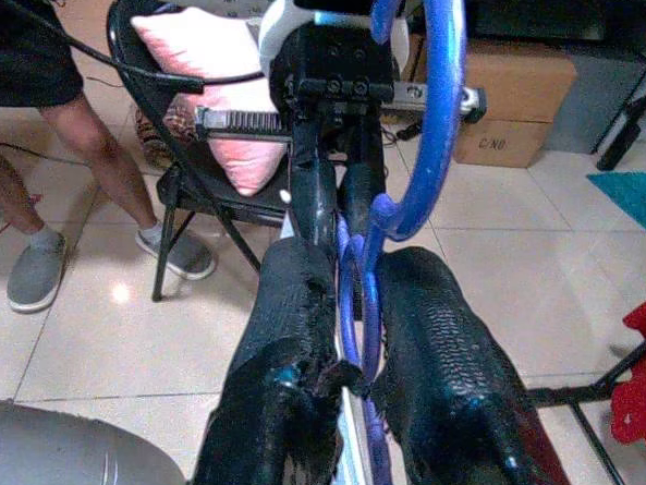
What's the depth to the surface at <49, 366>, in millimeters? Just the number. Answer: 999
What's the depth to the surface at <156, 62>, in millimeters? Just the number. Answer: 797
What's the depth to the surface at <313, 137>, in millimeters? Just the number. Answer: 169
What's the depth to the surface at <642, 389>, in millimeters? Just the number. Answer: 886
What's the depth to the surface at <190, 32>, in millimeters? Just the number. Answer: 775
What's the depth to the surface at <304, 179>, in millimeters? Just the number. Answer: 163
